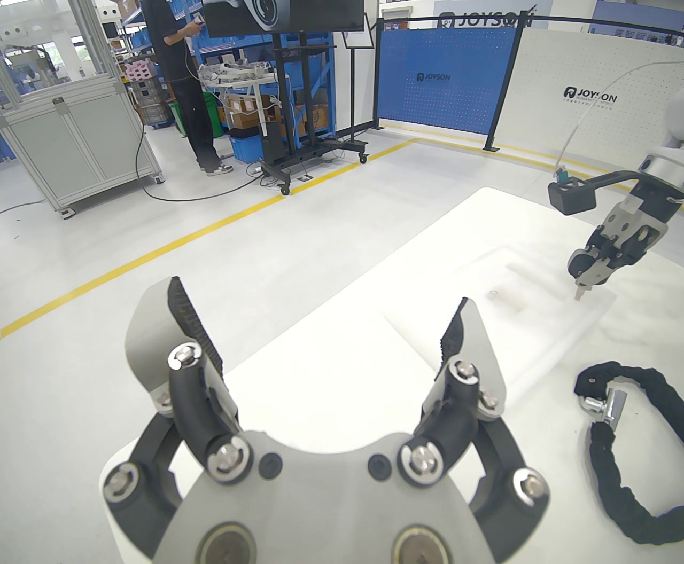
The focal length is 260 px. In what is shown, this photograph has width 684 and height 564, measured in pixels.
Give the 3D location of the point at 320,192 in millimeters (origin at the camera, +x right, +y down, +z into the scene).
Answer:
(-55, -794, 2127)

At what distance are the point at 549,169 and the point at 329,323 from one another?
302.5cm

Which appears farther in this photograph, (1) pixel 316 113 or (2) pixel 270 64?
(1) pixel 316 113

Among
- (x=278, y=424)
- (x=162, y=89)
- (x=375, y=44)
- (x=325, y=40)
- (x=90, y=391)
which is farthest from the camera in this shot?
(x=162, y=89)

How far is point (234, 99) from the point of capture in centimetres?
287.4

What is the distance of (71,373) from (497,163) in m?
3.458

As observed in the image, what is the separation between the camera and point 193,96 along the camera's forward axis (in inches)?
85.84

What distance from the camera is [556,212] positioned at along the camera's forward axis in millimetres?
619

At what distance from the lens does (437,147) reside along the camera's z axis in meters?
2.814

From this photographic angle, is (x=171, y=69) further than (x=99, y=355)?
Yes

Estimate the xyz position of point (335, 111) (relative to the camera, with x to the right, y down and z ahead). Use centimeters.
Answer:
(9.3, -206.3, 294.5)

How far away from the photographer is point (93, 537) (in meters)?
0.644

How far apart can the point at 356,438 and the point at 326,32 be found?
3.326 m

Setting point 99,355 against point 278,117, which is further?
point 278,117

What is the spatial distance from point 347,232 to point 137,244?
4.755 feet

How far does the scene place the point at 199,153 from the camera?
96.62 inches

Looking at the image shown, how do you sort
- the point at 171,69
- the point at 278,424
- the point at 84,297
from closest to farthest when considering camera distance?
1. the point at 278,424
2. the point at 84,297
3. the point at 171,69

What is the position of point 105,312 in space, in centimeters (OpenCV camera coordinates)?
(-115.8, 13.0, 128.1)

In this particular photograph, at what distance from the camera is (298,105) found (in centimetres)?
259.1

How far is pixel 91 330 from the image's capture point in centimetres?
119.3

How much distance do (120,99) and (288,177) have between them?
5.159 feet

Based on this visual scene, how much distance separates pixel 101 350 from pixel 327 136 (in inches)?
115.57

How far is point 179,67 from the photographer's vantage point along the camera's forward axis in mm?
2021
